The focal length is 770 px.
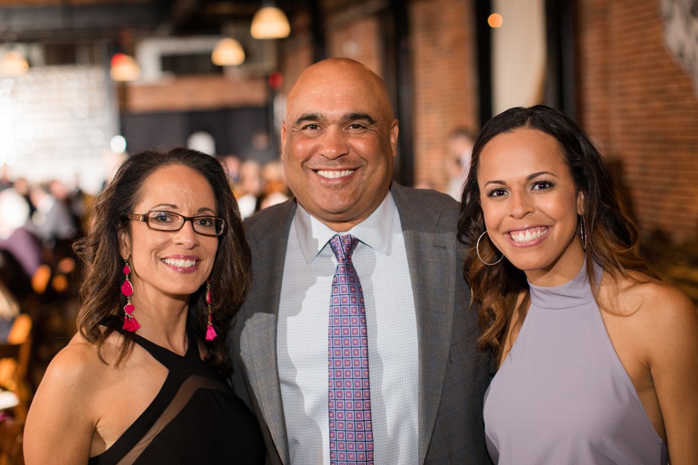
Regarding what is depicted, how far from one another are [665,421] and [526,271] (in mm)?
484

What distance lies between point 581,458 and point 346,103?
115cm

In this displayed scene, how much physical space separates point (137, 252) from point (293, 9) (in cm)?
1334

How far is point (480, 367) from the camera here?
7.05 feet

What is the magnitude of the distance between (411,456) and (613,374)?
619 millimetres

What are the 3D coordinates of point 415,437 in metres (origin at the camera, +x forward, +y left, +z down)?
(2.11, -0.18, 0.56)

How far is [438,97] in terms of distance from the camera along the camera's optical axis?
31.2 feet

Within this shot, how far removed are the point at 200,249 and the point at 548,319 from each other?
92 centimetres

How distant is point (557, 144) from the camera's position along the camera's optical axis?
1.89 metres

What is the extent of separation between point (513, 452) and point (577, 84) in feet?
16.9

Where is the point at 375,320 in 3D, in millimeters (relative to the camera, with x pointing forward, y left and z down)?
(2197, -74, 250)

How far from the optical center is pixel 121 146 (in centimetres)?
1633

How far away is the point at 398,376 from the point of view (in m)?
2.14

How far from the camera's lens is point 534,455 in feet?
6.05

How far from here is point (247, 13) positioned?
16285 mm

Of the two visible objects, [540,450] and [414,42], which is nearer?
[540,450]

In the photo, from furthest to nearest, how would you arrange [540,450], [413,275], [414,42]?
1. [414,42]
2. [413,275]
3. [540,450]

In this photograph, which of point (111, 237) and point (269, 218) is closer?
point (111, 237)

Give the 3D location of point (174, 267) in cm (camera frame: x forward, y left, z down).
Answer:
(200, 45, 9)

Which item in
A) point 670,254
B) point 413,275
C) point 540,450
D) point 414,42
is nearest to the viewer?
point 540,450

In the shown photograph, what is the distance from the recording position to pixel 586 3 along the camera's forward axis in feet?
20.5

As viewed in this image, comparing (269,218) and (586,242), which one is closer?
(586,242)

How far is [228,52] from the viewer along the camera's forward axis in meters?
13.3
